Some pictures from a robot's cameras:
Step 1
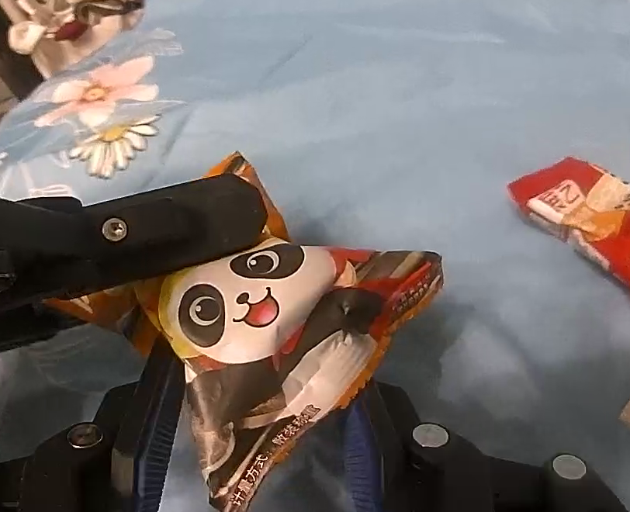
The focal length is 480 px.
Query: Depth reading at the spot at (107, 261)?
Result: Close to 9.0 centimeters.
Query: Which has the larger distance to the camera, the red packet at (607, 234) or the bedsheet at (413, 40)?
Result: The bedsheet, it's more distant.
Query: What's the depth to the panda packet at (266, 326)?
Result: 9.6 centimeters or so.
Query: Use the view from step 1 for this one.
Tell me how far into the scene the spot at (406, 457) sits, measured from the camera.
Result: Maybe 7.8 centimeters.
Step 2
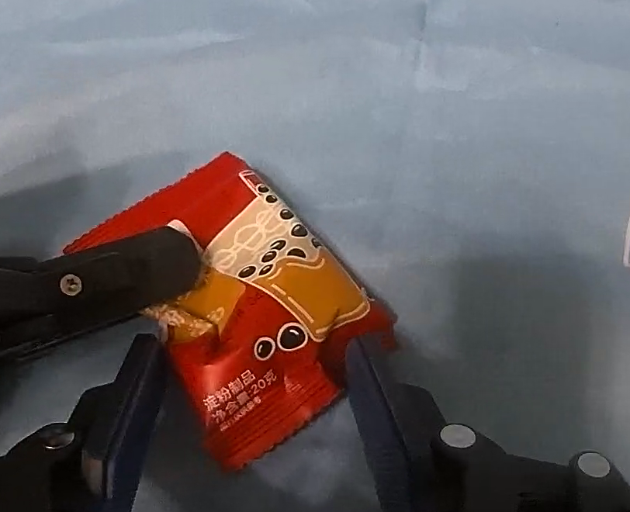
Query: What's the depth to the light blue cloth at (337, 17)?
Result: Close to 22.1 centimeters.
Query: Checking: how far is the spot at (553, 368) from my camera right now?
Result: The camera is 11.4 centimeters from the spot at (553, 368).
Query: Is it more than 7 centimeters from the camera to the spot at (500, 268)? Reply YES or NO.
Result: YES
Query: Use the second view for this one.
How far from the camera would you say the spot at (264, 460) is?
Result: It's roughly 10.7 centimeters from the lens.
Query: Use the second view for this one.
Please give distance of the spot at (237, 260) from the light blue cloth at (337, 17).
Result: About 15.8 centimeters apart.
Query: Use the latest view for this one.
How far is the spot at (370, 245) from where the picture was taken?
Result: It's about 14.3 centimeters away.
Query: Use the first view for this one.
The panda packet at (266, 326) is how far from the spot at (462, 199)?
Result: Just about 13.4 centimeters.
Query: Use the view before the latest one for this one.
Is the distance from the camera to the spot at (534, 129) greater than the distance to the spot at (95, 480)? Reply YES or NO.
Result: YES
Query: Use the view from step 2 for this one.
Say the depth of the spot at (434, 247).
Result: 14.0 centimeters from the camera.
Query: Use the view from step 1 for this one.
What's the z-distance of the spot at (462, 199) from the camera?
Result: 20.1 centimeters.
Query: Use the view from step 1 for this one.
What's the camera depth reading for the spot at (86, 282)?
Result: The camera is 8.7 centimeters from the spot at (86, 282).
